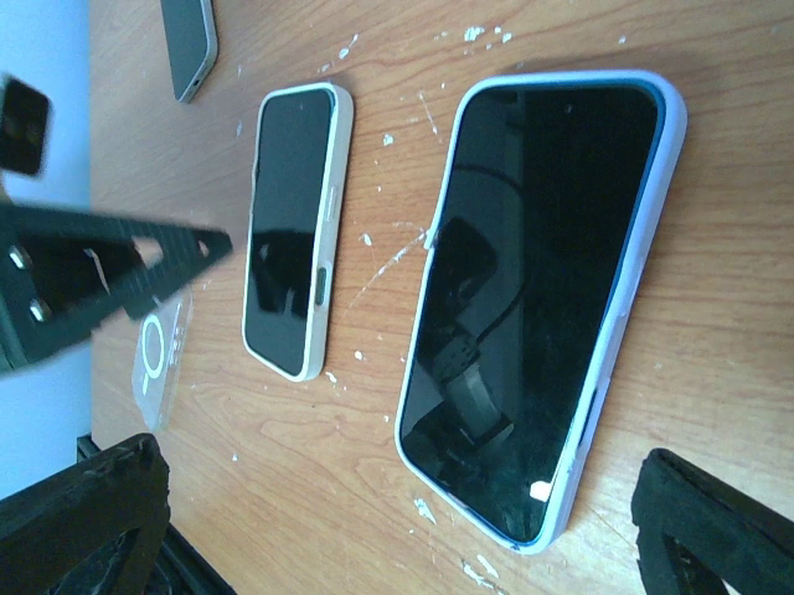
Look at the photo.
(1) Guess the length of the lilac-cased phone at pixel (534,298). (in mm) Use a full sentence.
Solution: In real life, the lilac-cased phone at pixel (534,298) is about 151 mm long.
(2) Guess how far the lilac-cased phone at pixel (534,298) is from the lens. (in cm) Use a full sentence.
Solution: The camera is separated from the lilac-cased phone at pixel (534,298) by 15.3 cm.
